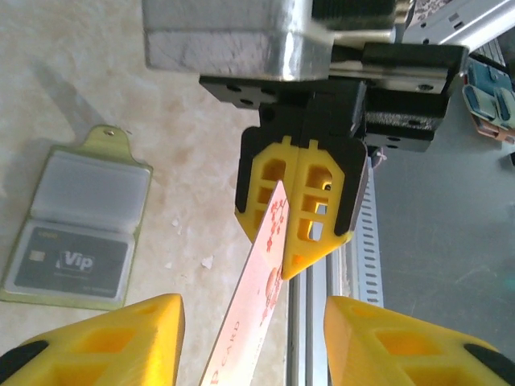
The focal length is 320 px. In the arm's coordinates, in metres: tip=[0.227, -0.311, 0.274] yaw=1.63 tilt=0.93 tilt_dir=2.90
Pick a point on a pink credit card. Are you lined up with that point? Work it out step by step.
Pink credit card: pixel (261, 273)
Where the gripper would land if lowered vertically: (247, 312)
Error right in the image ~ 0.009 m
Error up in the image ~ 0.015 m
Image right, in the arm's axes = (cos(yaw), sin(yaw)) = (cos(1.63), sin(1.63)) = (-0.059, 0.998)
Image up, in the arm's axes = (-sin(yaw), cos(yaw)) = (-0.998, -0.059)
Move = error right * image right + error up * image up = 0.009 * (-0.059, 0.998) + 0.015 * (-0.998, -0.059) = (-0.016, 0.008) m
New position = tip + move = (0.227, -0.311) + (-0.016, 0.008) = (0.211, -0.303) m
Distance to move = sqrt((-0.016)**2 + 0.008**2) = 0.018 m
Lined up (within 0.02 m)? 0.018 < 0.02, so yes
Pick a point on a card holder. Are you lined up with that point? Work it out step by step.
Card holder: pixel (76, 233)
Where the gripper would land if lowered vertically: (247, 312)
Error right in the image ~ -0.087 m
Error up in the image ~ 0.081 m
Image right, in the arm's axes = (cos(yaw), sin(yaw)) = (cos(1.63), sin(1.63)) = (-0.059, 0.998)
Image up, in the arm's axes = (-sin(yaw), cos(yaw)) = (-0.998, -0.059)
Move = error right * image right + error up * image up = -0.087 * (-0.059, 0.998) + 0.081 * (-0.998, -0.059) = (-0.076, -0.092) m
New position = tip + move = (0.227, -0.311) + (-0.076, -0.092) = (0.151, -0.403) m
Distance to move = sqrt((-0.076)**2 + (-0.092)**2) = 0.119 m
Lined up (within 0.02 m)? 0.119 >= 0.02, so no
